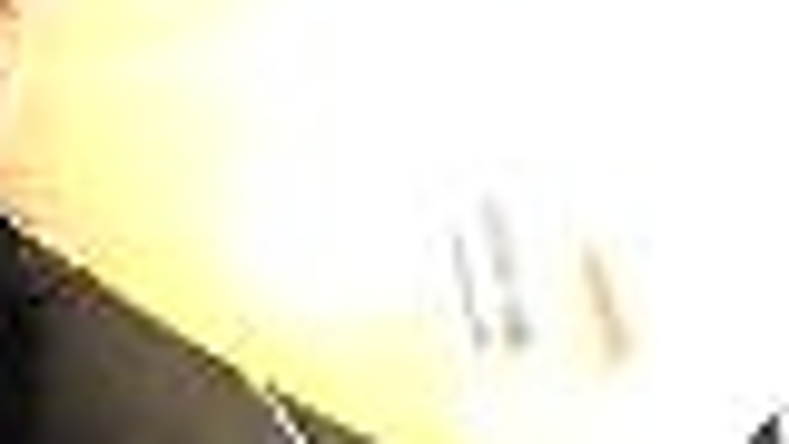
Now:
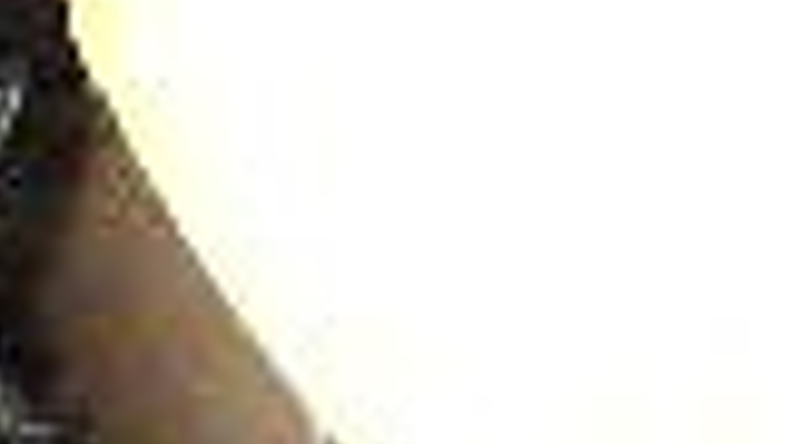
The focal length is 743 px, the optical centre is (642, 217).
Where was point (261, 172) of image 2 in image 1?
[193, 228]
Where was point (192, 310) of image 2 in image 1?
[177, 423]
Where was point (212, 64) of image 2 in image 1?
[126, 164]
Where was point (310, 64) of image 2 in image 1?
[208, 128]
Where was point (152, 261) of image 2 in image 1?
[128, 394]
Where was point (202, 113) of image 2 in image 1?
[130, 206]
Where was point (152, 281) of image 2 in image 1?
[133, 411]
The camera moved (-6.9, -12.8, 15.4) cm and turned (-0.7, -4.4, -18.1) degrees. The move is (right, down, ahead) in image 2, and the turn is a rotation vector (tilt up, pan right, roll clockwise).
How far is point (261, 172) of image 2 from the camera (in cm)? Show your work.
Match in image 1: (193, 228)
Lens distortion: too large to triangulate
Estimated depth ≈ 86.3 cm
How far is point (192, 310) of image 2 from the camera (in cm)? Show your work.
Match in image 1: (177, 423)
Lens distortion: too large to triangulate
Estimated depth ≈ 220.7 cm
